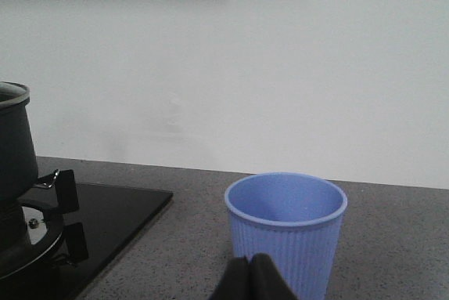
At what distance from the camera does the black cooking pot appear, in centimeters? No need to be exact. 34 cm
